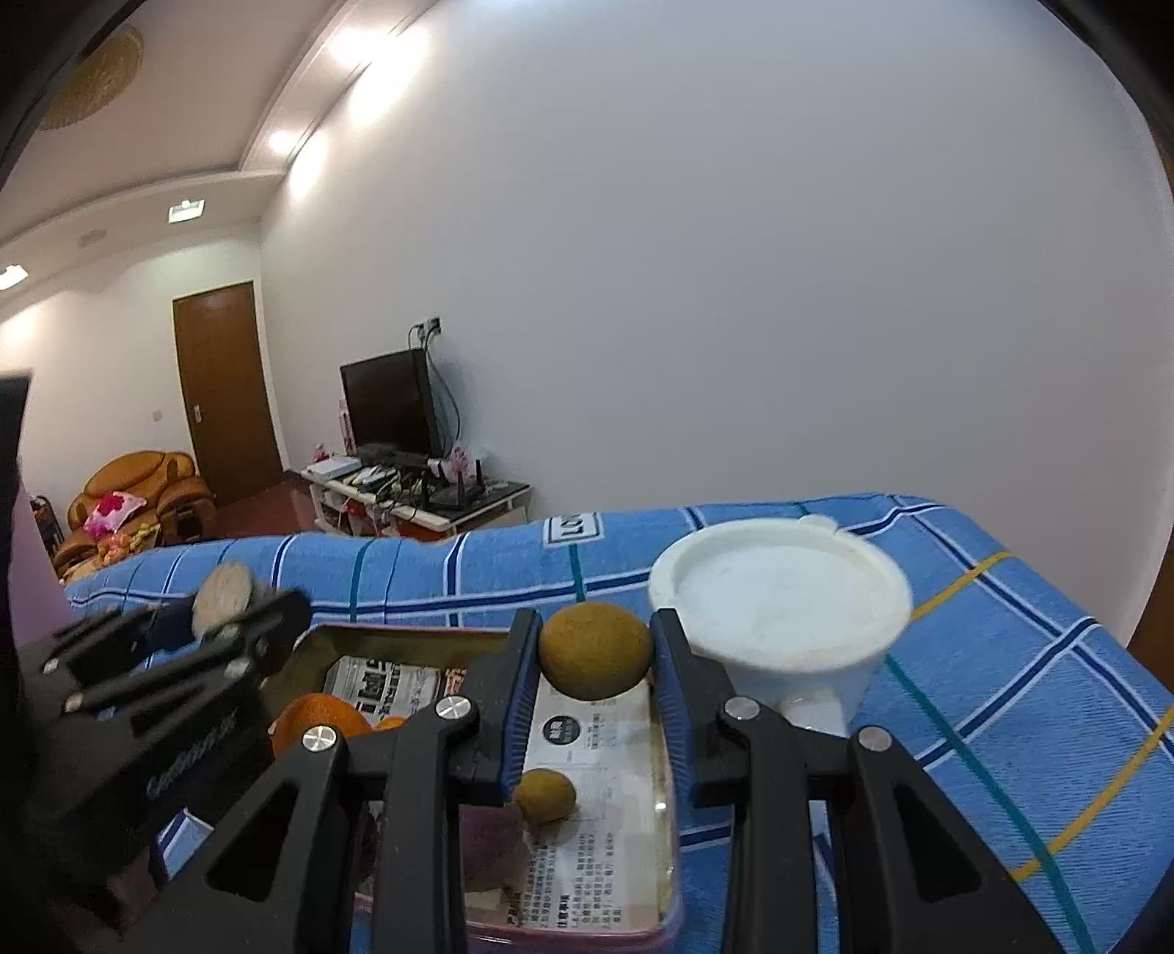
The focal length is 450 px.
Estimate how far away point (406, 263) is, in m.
1.63
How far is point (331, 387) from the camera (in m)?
2.45
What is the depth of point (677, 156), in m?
0.88
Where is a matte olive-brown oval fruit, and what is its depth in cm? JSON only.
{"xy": [593, 647], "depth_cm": 10.3}
